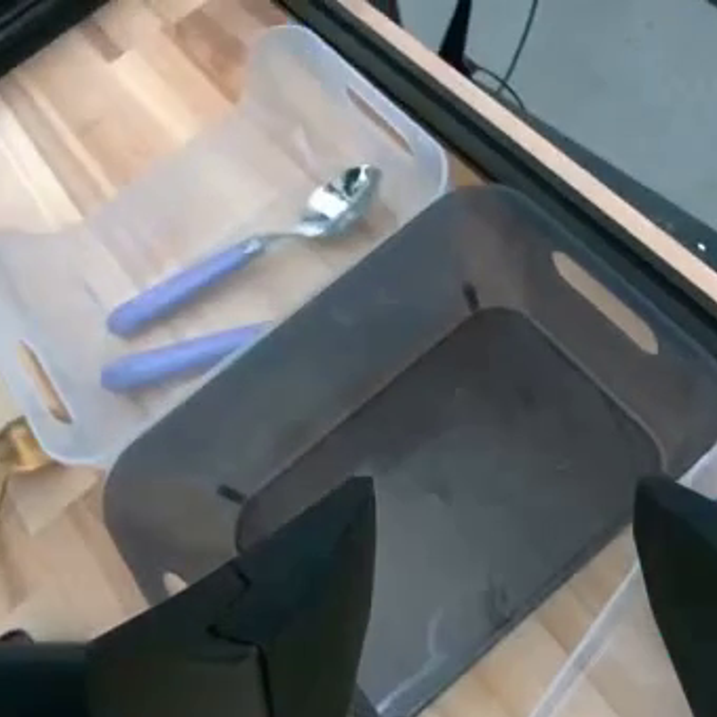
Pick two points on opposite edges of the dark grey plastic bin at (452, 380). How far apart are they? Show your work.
Physical size ≈ 15.4 cm
Edge pixels: (288, 321), (539, 599)
Size in the image = √((539 - 288)² + (599 - 321)²) = 375 px
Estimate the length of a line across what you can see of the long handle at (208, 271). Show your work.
Physical size ≈ 9.7 cm
Edge pixels: (111, 328), (268, 237)
Size in the image = √((268 - 111)² + (328 - 237)²) = 181 px
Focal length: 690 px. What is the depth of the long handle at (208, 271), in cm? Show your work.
Depth = focal length × physical size / size in the image = 690 × 9.7 / 181 = 37.0 cm
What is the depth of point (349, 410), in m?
0.327
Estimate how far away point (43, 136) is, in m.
0.439
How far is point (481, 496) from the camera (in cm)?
30.6
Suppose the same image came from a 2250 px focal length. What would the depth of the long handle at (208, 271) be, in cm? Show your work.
Depth = focal length × physical size / size in the image = 2250 × 9.7 / 181 = 120.6 cm
